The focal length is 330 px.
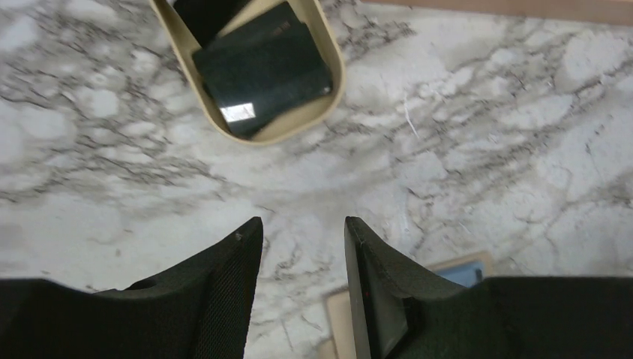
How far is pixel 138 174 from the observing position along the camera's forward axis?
25.5 cm

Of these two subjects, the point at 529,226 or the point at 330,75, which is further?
the point at 529,226

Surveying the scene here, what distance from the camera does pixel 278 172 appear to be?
0.882ft

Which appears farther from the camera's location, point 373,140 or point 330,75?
point 373,140

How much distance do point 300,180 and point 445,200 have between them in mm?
132

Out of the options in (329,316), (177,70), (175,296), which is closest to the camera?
(175,296)

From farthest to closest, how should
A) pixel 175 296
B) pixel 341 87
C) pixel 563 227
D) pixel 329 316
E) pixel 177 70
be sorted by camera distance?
pixel 563 227
pixel 329 316
pixel 177 70
pixel 341 87
pixel 175 296

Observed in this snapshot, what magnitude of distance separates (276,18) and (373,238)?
0.201 m

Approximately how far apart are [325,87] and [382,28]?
79mm

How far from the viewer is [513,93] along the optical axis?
289mm

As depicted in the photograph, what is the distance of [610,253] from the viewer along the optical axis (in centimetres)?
31.7

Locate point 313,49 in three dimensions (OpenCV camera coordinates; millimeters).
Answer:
(-3, -97, 243)

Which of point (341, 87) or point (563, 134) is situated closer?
point (341, 87)

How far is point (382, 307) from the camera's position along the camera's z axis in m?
0.071

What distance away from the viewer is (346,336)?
11.37 inches

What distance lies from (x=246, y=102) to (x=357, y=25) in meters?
0.113

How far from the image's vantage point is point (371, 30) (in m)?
0.268

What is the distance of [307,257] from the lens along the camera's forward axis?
278mm

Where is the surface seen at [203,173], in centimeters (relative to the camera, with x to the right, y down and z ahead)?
(-9.1, -0.4, 26.1)

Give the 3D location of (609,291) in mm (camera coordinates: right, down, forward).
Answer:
(30, 12, 33)

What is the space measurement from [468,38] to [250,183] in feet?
0.736

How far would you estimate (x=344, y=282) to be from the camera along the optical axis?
284mm

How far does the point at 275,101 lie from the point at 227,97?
35 mm
